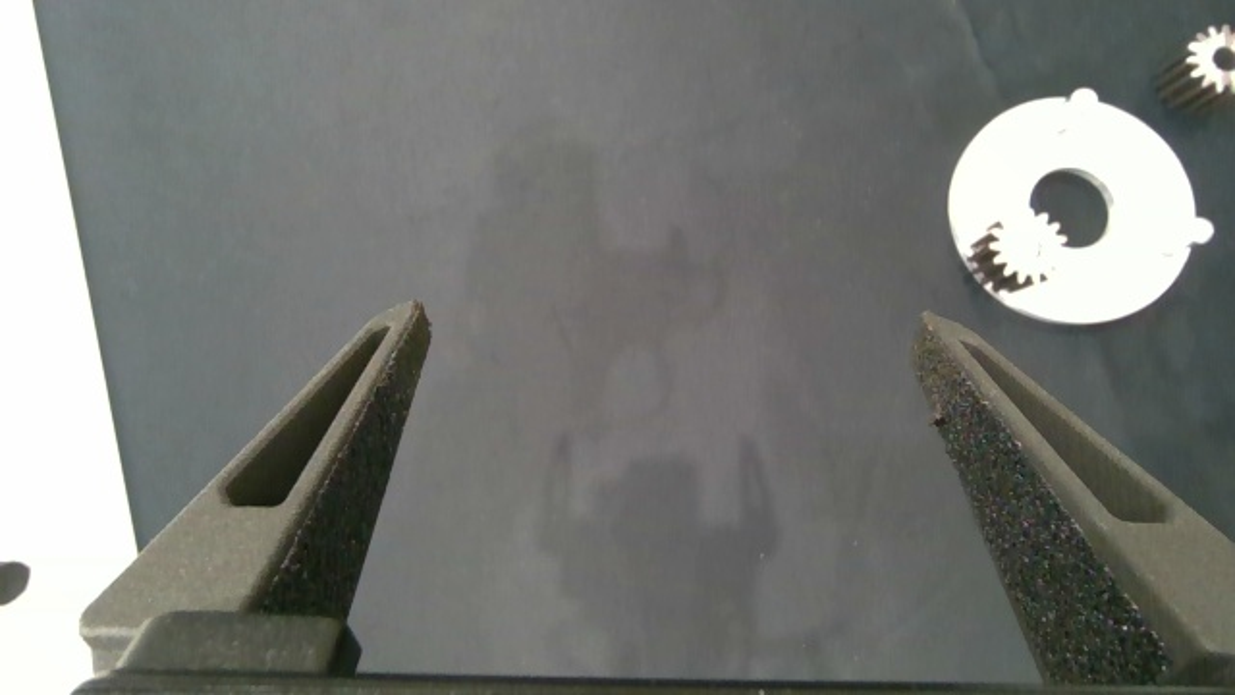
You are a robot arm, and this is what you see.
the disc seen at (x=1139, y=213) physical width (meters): 0.142
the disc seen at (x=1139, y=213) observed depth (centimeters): 37.2
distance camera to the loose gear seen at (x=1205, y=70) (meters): 0.366
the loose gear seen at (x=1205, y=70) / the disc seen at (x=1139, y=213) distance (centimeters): 8.8
